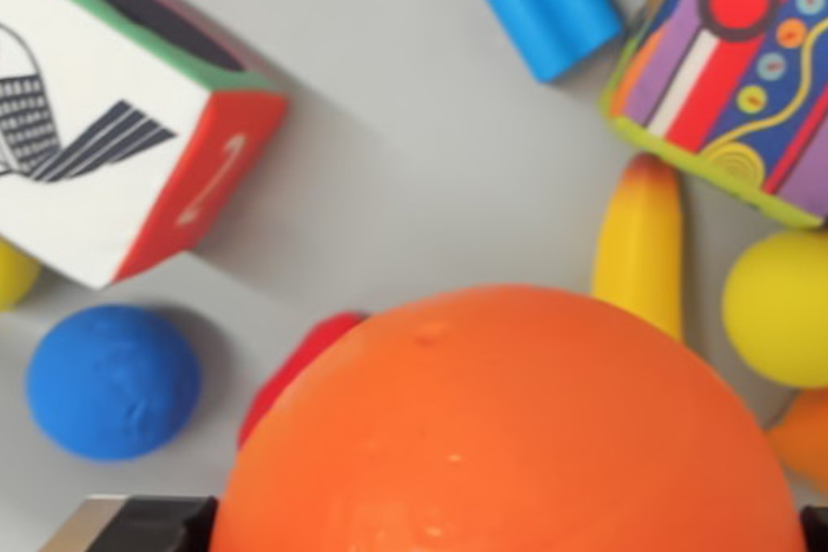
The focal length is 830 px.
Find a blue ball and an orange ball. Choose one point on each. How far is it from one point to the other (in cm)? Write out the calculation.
Blue ball: at (113, 376), depth ≈ 30.6 cm
Orange ball: at (510, 495), depth ≈ 7.9 cm
Difference in the image plane ≈ 14.8 cm
Depth difference = 30.6 - 7.9 = 22.7 cm
Total distance = √(difference in the image plane² + depth difference²) = √(14.8² + 22.7²) = 27.1 cm
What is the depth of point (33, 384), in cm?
30.9
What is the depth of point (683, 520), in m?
0.082
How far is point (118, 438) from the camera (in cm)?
31.2
